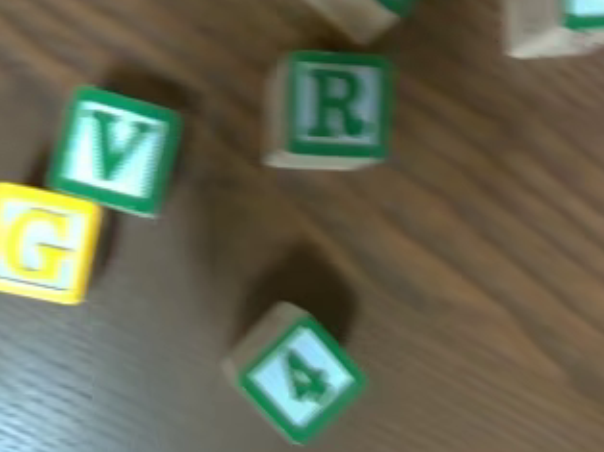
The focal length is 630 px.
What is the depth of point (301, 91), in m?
0.178
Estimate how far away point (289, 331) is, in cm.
18.5
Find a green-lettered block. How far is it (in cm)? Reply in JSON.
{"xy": [114, 156], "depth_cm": 17.5}
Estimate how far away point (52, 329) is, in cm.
20.8
